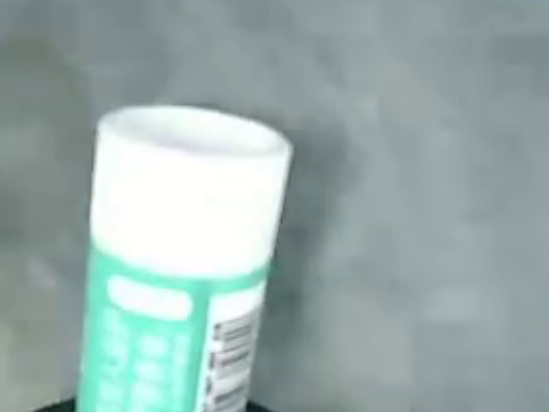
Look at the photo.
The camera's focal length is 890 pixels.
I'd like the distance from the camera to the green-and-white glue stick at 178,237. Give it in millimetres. About 96 millimetres
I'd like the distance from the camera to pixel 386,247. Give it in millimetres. About 120 millimetres
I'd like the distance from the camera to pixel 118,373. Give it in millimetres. About 102 millimetres
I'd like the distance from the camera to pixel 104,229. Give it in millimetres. About 99 millimetres
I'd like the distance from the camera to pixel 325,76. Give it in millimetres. About 111 millimetres
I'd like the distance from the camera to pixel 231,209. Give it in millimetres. About 96 millimetres
